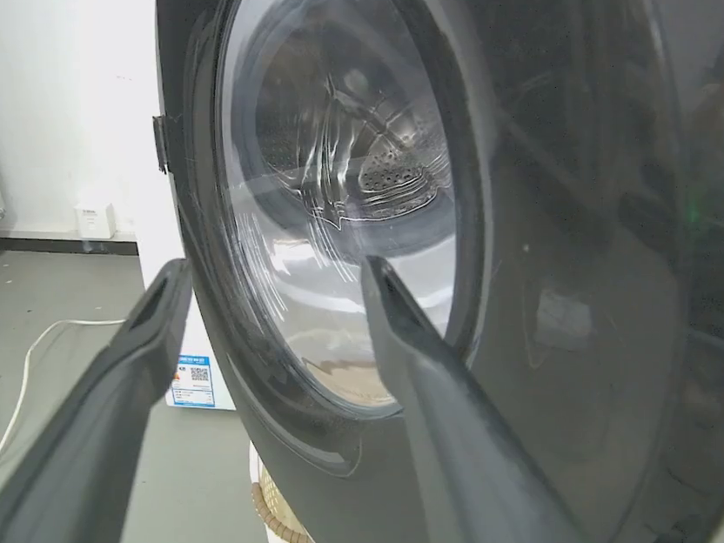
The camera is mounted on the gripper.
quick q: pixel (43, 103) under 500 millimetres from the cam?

No

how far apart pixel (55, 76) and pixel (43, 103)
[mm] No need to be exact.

82 millimetres

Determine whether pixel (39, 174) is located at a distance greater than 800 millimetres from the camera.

Yes

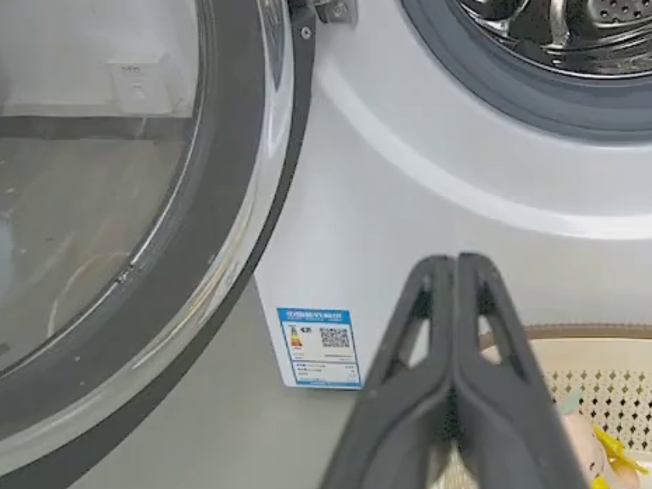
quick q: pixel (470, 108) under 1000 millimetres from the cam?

Yes

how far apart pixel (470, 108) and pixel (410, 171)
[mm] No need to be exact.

68 millimetres

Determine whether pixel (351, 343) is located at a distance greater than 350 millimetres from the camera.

Yes

